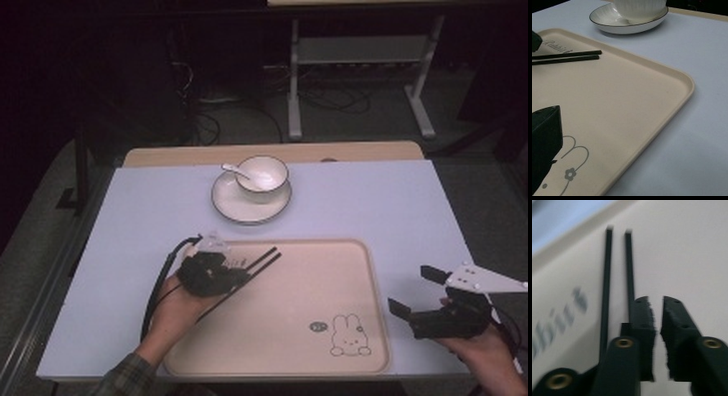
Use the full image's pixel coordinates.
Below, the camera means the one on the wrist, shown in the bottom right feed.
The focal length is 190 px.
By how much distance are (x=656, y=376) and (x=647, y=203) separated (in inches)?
6.92

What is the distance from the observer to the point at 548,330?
5.48 inches

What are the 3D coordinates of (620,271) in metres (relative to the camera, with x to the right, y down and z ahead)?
(-0.008, -0.023, 0.167)

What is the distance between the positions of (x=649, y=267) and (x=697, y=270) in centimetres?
4.5

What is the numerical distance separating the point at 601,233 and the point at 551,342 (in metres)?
0.107

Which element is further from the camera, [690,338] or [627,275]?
[627,275]

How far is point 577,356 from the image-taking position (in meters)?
0.133

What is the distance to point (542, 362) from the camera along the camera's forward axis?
0.129 m

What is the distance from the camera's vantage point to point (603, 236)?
0.183 metres

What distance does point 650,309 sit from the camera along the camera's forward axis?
9.1cm

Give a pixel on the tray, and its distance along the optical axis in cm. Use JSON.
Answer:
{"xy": [717, 247], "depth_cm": 19.2}

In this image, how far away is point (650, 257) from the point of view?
0.583 feet

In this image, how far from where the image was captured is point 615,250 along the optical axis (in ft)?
0.581

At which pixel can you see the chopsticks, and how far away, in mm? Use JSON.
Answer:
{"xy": [607, 274], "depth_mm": 163}

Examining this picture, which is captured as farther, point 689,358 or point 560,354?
point 560,354

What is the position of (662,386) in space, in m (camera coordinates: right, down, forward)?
(0.022, 0.060, 0.129)

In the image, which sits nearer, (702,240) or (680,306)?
(680,306)

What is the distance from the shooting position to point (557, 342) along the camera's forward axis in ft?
0.446

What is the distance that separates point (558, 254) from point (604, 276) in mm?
43
